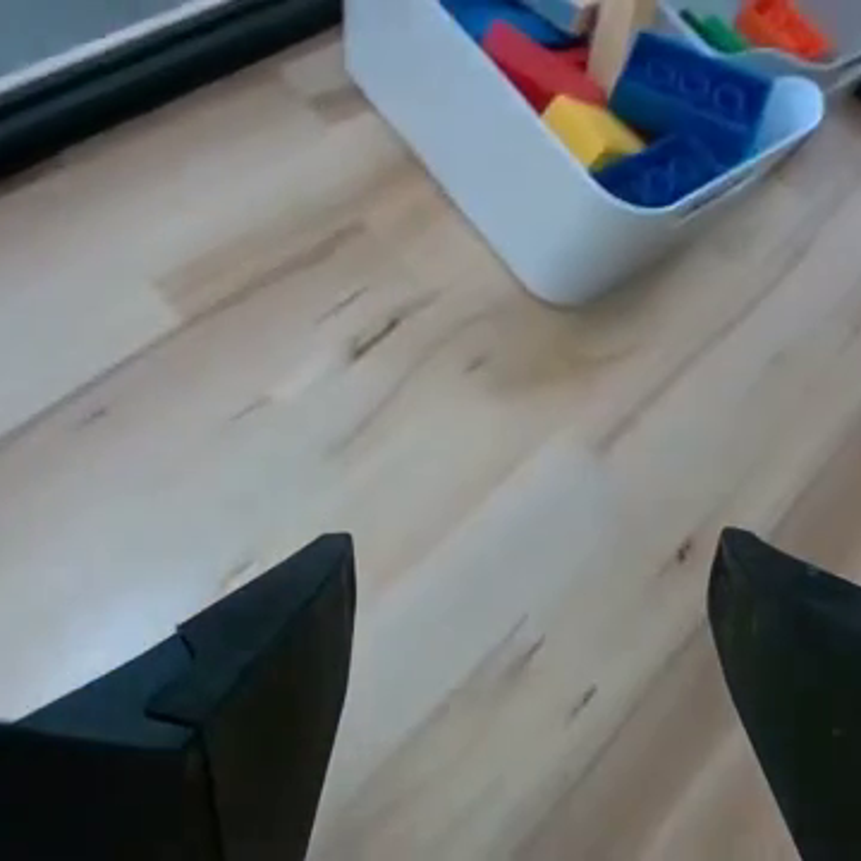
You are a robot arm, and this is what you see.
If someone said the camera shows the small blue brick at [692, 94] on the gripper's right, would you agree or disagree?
agree
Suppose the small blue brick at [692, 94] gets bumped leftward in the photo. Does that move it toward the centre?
yes
